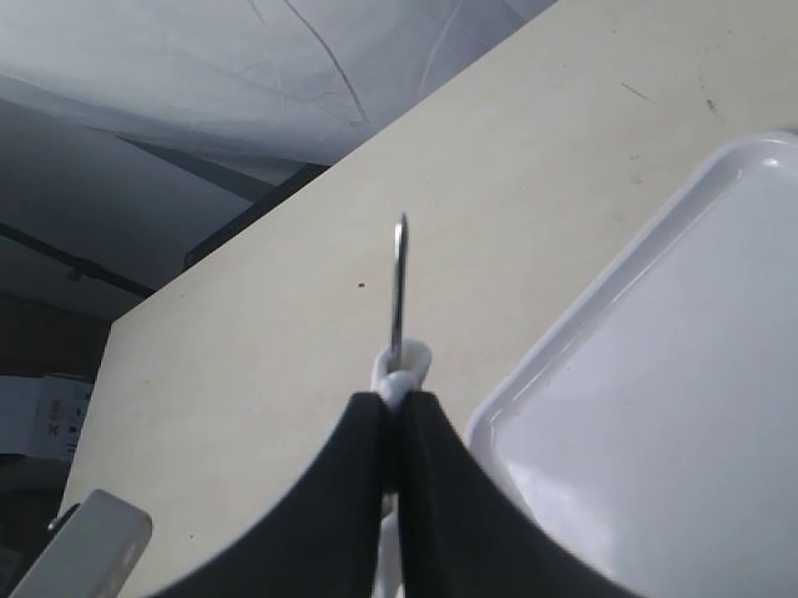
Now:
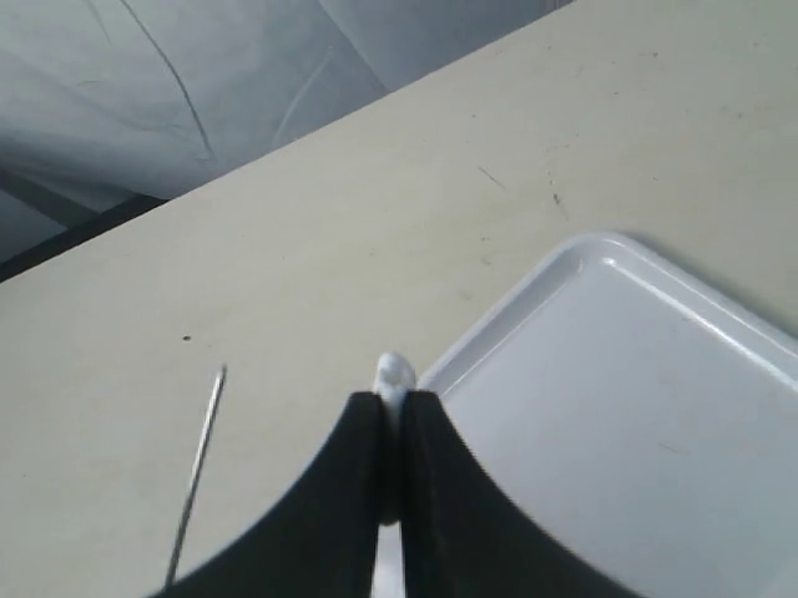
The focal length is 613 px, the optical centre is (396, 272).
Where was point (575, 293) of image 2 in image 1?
[734, 201]
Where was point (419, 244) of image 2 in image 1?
[565, 173]
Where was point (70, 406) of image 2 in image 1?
[273, 351]
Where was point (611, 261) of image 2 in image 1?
[774, 161]
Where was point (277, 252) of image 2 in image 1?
[429, 198]
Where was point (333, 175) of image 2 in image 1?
[475, 116]
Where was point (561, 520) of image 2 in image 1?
[727, 427]
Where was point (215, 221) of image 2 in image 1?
[372, 177]
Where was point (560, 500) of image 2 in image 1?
[725, 408]
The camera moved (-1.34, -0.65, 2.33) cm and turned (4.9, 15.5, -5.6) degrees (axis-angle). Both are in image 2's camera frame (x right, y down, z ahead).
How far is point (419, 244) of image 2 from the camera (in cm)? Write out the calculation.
Same point in image 1: (565, 173)
Lens distortion: small
Corrected for the turn = (565, 173) rotated by (-4.9, -15.5, 5.6) degrees = (400, 237)
Disparity in x = 400 − 419 = -19 px
Pixels from centre = 400 − 396 = 4 px
Depth = (focal length × move right − pixels from centre × move ahead) ÷ disparity = (613 × (-1.34) − 4 × 2.33) ÷ (-19) = (-821.42 − 9.32) ÷ (-19) = -830.74 ÷ (-19) = 43.7 cm
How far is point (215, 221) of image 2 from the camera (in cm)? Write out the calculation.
Same point in image 1: (372, 177)
Lens distortion: small
Corrected for the turn = (372, 177) rotated by (-4.9, -15.5, 5.6) degrees = (209, 217)
Disparity in x = 209 − 215 = -6 px, too small to triangulate
Estimated depth ≈ 58.3 cm
